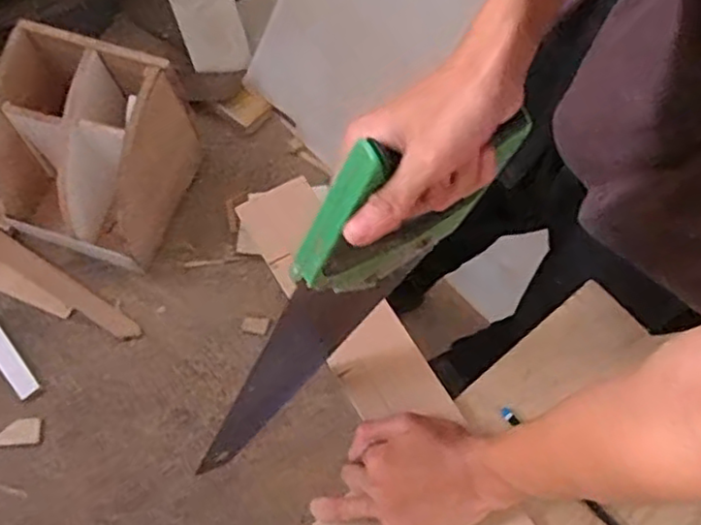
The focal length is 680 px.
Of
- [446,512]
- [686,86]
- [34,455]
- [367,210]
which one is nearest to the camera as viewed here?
[367,210]

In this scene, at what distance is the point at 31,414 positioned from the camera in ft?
4.212

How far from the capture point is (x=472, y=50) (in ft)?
1.191

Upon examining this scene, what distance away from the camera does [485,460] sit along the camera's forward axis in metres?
0.468

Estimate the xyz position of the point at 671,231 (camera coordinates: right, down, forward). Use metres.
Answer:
(0.235, -0.022, 0.492)

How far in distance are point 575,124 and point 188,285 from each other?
0.984 meters

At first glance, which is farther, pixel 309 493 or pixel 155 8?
pixel 155 8

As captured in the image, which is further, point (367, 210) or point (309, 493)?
point (309, 493)

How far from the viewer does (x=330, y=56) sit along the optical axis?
154.3 centimetres

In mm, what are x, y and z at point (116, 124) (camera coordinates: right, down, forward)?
(-418, -247, 1222)

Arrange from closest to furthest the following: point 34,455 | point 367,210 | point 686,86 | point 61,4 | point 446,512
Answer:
point 367,210 → point 686,86 → point 446,512 → point 34,455 → point 61,4

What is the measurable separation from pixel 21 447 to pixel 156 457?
0.794 ft

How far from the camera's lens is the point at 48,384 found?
4.279ft

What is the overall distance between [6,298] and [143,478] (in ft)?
1.470

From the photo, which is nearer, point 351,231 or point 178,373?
point 351,231

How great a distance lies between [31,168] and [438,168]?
1190 mm

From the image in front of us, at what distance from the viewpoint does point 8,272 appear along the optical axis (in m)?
1.371

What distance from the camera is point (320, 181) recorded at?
1451 millimetres

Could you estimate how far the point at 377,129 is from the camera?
0.375 meters

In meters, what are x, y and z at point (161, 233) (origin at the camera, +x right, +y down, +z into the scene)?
(-0.390, -0.059, 1.410)

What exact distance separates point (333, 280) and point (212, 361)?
3.144 ft

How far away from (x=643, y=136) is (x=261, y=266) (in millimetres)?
1000

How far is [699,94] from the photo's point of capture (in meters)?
0.446
